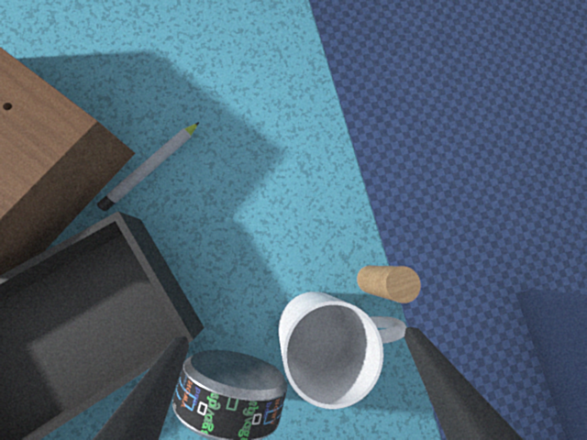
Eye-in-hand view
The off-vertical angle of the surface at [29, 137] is 90 degrees.
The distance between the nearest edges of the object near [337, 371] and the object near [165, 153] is 18.9 centimetres.
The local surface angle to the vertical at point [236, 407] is 84 degrees.
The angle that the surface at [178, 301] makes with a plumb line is 0 degrees.
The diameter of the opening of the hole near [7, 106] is 0.7 centimetres.
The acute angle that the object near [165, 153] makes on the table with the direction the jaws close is 44 degrees.
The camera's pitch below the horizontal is 80 degrees.
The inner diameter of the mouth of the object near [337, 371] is 6.8 centimetres.
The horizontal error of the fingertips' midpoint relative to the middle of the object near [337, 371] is 5.2 centimetres.
